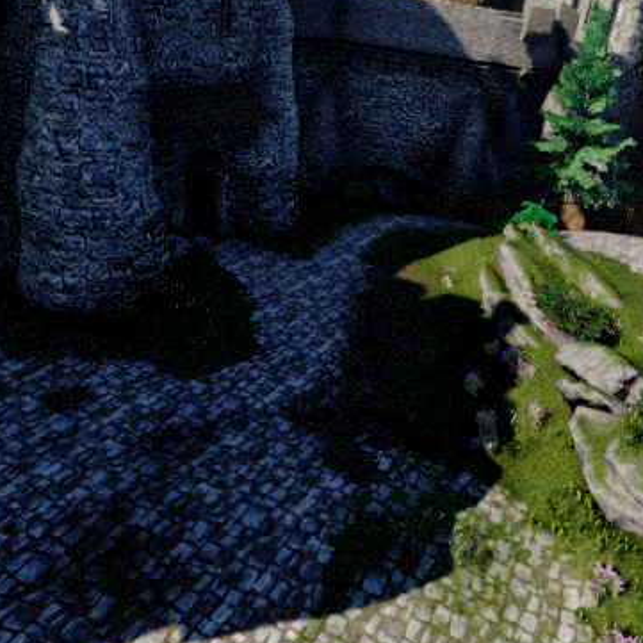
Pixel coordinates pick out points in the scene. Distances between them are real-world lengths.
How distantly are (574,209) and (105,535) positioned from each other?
23610 mm

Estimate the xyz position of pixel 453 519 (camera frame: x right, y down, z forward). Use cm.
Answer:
(296, 419, 1295)

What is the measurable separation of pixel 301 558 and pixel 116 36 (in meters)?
14.2

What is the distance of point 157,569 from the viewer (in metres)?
11.8

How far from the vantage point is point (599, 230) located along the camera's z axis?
27.0m

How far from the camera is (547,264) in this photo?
19.6m

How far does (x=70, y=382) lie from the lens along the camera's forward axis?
16355 mm

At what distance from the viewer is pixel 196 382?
1675 cm

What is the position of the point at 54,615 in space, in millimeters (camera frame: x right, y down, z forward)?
(-4344, 4753, 11050)

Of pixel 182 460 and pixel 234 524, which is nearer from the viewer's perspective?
pixel 234 524

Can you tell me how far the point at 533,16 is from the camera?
85.2ft

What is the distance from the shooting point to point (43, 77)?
16327 mm

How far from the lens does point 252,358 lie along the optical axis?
17.7m

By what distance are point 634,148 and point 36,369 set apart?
1881 inches

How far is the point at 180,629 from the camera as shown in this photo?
426 inches

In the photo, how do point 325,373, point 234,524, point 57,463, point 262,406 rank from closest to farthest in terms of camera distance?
point 234,524, point 57,463, point 262,406, point 325,373

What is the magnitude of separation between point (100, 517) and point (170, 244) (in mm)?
11394

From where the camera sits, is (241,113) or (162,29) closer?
(162,29)

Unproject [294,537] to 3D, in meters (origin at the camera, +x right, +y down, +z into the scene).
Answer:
(-0.43, 4.18, 12.38)

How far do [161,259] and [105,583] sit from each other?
445 inches

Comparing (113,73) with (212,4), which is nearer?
(113,73)

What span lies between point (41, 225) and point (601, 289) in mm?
17873

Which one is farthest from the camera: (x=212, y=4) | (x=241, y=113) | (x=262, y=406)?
(x=241, y=113)
